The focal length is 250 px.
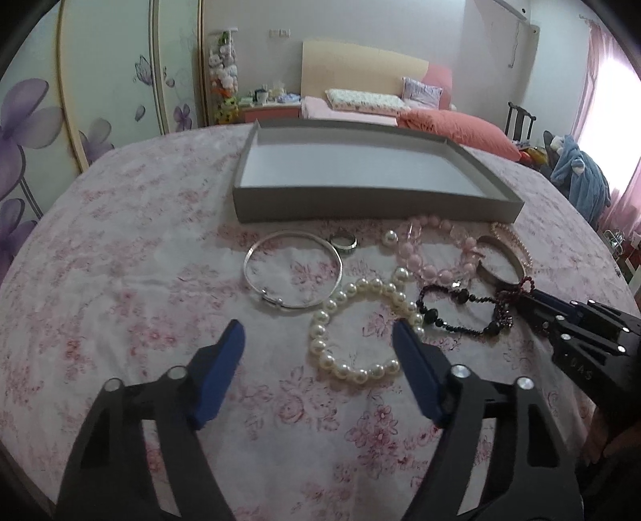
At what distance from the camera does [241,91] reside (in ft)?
5.687

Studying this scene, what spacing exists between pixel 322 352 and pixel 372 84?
2.370 meters

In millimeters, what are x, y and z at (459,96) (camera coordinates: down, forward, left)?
(-1763, 1871, -1492)

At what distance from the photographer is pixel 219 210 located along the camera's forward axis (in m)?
0.211

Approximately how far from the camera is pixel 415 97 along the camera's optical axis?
175.8cm

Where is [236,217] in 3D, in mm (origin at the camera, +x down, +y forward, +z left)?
(-38, 205, 73)

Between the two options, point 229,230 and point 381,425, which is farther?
point 229,230

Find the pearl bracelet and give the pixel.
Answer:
(362, 325)

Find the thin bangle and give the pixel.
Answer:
[292,268]

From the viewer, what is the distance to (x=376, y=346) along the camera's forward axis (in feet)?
0.445

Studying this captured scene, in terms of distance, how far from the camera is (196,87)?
4.901 ft

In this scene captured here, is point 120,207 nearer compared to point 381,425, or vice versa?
point 381,425

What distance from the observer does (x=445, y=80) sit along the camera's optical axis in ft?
5.590

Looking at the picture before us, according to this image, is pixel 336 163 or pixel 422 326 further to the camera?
pixel 336 163

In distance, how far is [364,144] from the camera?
34.2 centimetres

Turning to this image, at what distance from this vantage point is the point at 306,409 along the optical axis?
10.8 centimetres

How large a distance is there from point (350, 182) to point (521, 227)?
237mm

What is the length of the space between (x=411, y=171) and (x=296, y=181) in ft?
0.513

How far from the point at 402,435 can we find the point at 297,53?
7.819 feet
